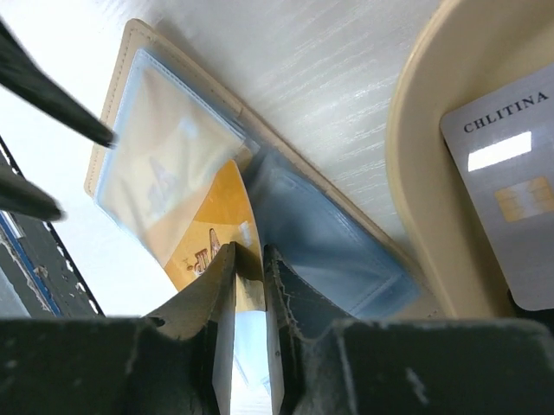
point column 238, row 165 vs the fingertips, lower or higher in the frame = higher
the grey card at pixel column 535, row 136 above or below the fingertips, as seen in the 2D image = above
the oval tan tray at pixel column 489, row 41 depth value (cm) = 8.7
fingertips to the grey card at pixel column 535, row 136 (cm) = 9.8
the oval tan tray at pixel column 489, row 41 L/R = right
